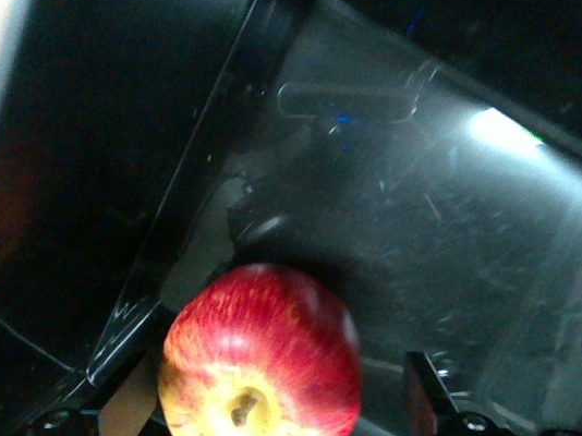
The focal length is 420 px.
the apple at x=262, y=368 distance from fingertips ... 3.8 cm
